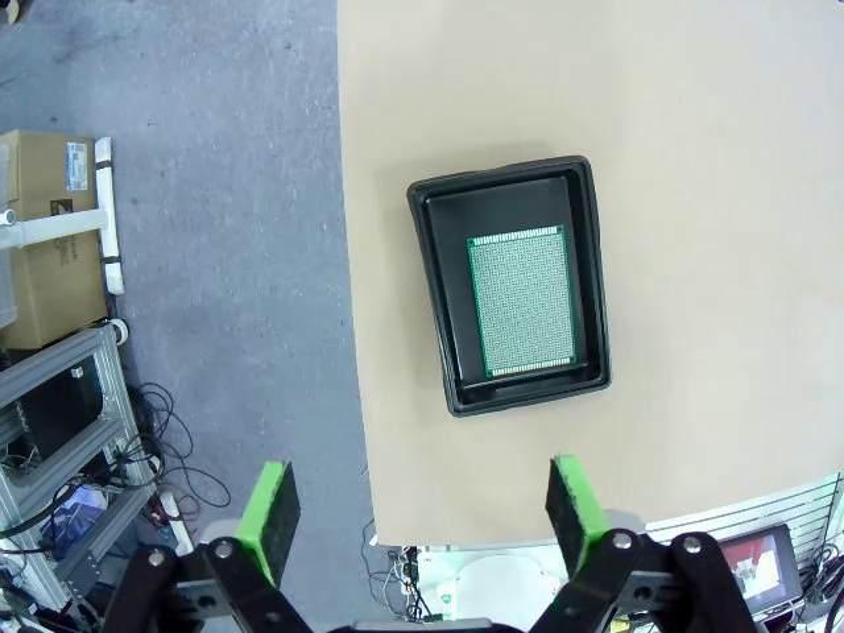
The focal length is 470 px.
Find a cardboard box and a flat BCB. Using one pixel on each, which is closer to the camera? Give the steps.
Cardboard box: pixel (46, 164), depth ~ 96.8 cm
Flat BCB: pixel (526, 301), depth ~ 38.6 cm
Comparison: 38.6 < 96.8
Answer: flat BCB
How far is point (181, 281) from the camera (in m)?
1.304
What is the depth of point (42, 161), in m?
0.950
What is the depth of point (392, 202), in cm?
36.8
